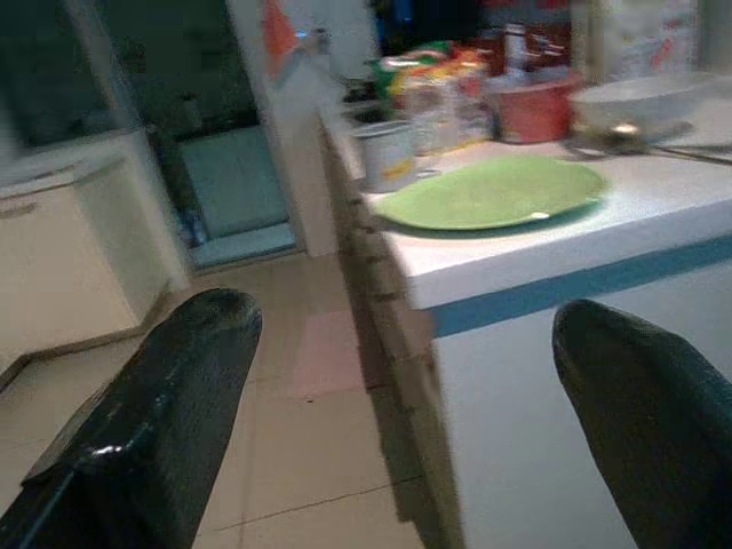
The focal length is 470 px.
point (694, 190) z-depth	0.419 m.
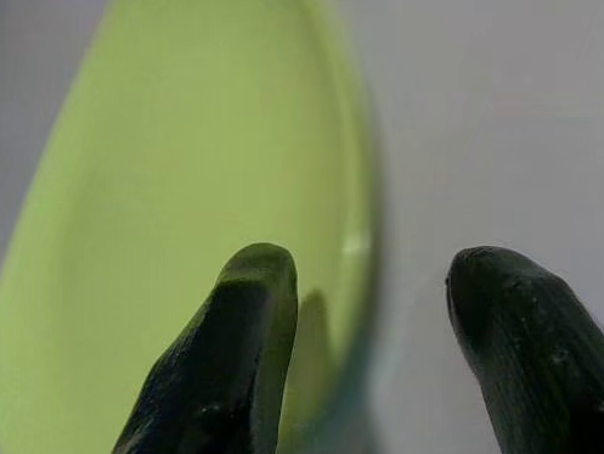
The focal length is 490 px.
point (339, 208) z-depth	0.117 m.
